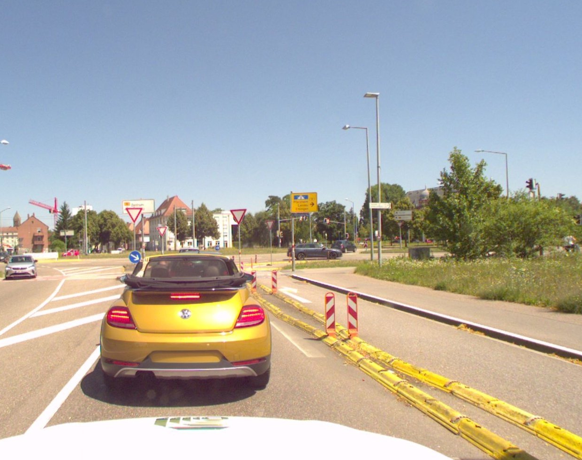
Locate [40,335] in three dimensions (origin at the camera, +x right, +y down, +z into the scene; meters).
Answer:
(-4.44, 1.86, 7.23)

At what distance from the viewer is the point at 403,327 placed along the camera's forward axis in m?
8.91

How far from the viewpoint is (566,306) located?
9.99 metres

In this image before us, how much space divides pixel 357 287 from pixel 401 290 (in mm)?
1789

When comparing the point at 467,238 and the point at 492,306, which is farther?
the point at 467,238

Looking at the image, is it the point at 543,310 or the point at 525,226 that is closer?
the point at 543,310

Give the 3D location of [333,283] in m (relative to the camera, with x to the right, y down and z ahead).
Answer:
(1.32, 1.92, 17.23)

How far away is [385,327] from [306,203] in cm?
1797

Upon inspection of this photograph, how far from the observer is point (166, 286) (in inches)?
178

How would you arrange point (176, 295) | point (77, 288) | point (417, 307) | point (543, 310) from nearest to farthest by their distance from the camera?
point (176, 295) < point (543, 310) < point (417, 307) < point (77, 288)

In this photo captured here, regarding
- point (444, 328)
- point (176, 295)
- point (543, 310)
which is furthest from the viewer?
point (543, 310)

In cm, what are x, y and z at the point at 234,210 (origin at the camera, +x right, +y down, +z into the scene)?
(-288, -93, 2168)

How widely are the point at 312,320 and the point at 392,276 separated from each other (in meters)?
8.74

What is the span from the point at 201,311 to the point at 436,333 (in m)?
5.20

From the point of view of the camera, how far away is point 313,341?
7.40 meters

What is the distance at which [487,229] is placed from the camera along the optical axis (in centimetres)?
2673

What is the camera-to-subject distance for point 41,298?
1332 cm

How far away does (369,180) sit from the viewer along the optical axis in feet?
114

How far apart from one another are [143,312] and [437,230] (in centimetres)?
2347

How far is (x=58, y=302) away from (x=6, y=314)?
225 cm

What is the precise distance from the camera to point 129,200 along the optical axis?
24.3 meters

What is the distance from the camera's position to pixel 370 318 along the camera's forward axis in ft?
32.6

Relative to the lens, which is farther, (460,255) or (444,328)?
(460,255)
